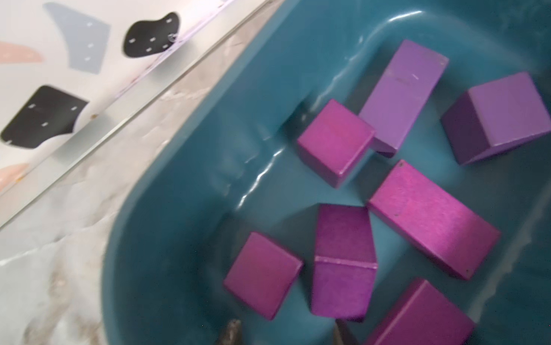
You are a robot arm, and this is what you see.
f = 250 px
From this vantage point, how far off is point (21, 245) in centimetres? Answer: 17.6
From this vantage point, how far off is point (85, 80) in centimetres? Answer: 19.6
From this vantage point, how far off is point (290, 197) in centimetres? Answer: 15.3
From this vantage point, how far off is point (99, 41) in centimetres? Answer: 18.5
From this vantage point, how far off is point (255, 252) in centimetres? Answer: 13.1
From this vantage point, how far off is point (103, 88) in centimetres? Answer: 20.8
